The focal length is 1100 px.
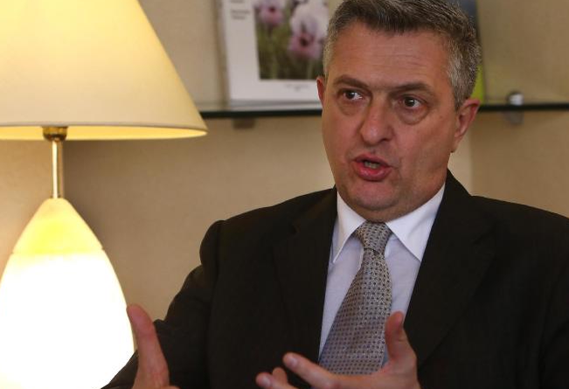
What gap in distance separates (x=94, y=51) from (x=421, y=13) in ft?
2.59

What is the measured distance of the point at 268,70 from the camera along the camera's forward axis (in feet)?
10.4

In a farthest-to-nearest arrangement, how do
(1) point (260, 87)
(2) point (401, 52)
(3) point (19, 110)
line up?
1. (1) point (260, 87)
2. (3) point (19, 110)
3. (2) point (401, 52)

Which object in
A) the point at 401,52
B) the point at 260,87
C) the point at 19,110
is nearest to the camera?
the point at 401,52

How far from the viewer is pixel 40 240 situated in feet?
7.92

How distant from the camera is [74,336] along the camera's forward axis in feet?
7.80

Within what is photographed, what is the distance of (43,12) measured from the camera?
2.31 m

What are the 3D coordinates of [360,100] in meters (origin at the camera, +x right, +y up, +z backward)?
(0.13, 0.16, -1.86)

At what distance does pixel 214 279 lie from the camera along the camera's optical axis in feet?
6.42

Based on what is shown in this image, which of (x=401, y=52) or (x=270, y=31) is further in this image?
(x=270, y=31)

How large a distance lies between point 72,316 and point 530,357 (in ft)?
3.51

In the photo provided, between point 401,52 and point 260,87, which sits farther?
point 260,87

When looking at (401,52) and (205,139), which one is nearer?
(401,52)

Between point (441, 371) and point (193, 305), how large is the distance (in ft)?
1.56

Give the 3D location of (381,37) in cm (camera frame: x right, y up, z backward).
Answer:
(16, 26, -184)

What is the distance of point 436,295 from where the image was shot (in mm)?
1756

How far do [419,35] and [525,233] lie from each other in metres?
0.38

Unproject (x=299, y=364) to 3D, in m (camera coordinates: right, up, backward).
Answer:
(0.02, -0.20, -1.30)

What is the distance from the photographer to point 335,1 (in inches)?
134

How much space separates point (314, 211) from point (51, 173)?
962mm

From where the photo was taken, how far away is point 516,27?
3.36 meters

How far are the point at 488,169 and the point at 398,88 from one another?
1733 millimetres

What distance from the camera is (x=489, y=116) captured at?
3478 millimetres
